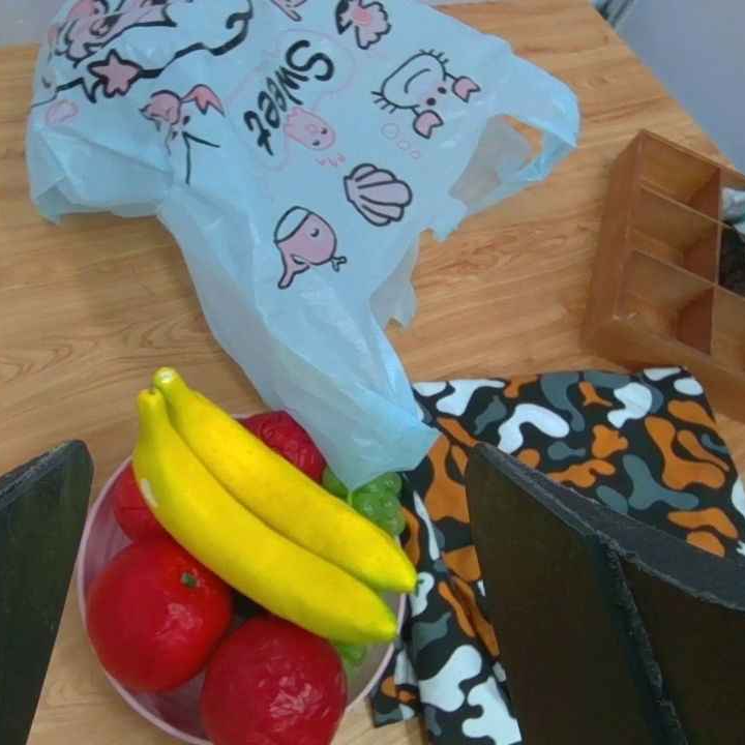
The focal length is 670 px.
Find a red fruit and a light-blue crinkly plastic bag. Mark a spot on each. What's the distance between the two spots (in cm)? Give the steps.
Red fruit: at (273, 702), depth: about 31.6 cm
Light-blue crinkly plastic bag: at (282, 122), depth: about 43.9 cm
Difference across the image: about 32.0 cm
Depth difference = 43.9 - 31.6 = 12.3 cm
Distance = sqrt(difference across the image^2 + depth difference^2) = sqrt(32.0^2 + 12.3^2) = 34.3 cm
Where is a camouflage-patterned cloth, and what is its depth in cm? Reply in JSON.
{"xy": [608, 430], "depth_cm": 50.5}
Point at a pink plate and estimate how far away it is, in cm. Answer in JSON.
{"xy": [168, 710], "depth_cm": 36.7}
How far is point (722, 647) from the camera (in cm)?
6.4
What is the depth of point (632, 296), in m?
0.618
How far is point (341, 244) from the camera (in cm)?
41.1
